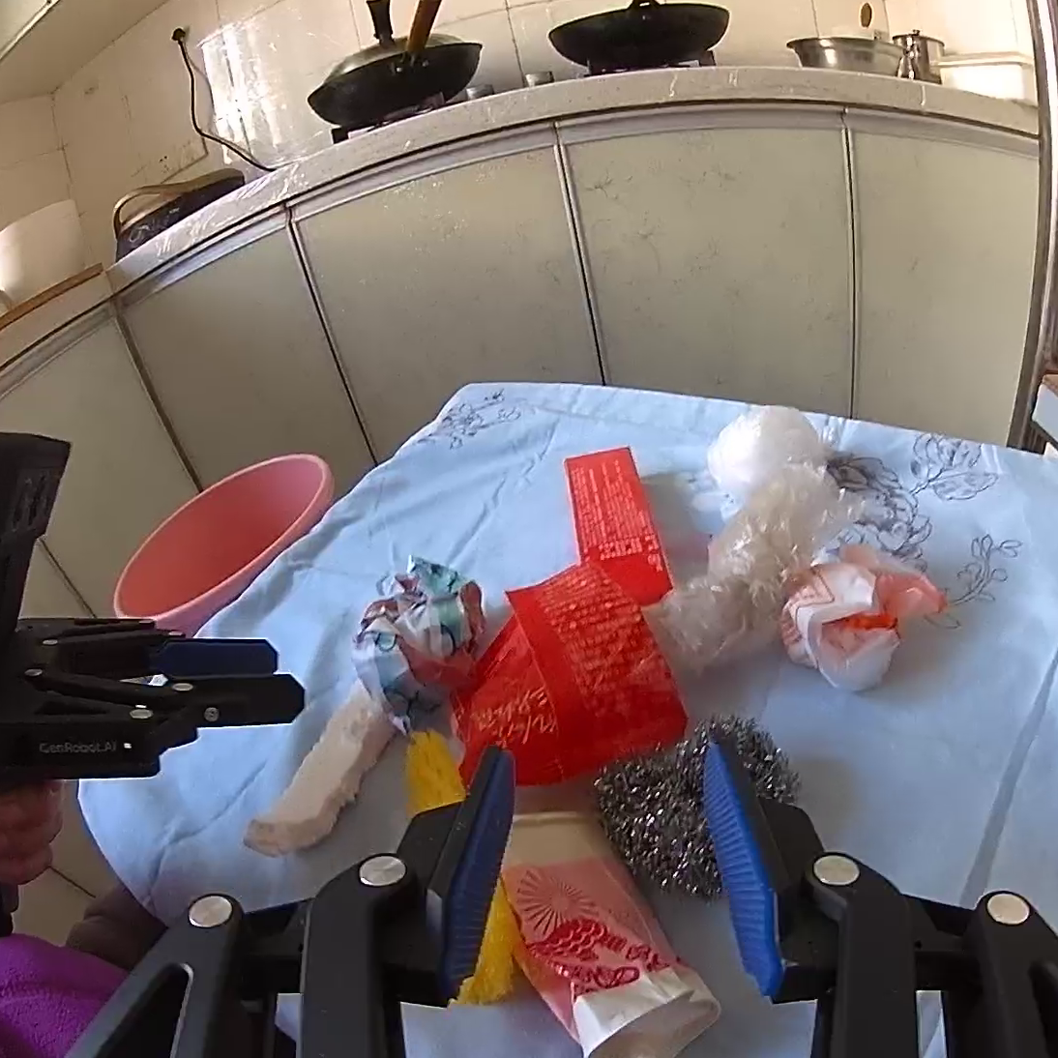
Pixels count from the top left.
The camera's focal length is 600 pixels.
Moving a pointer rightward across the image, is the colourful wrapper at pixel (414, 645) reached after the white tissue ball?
no

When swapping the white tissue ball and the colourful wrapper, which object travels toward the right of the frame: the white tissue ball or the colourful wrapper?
the colourful wrapper

